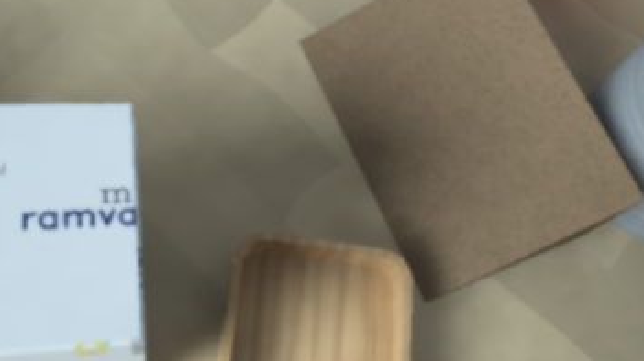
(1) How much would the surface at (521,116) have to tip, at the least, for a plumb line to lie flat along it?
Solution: 61°.
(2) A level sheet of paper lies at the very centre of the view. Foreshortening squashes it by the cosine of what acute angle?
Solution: 26°.
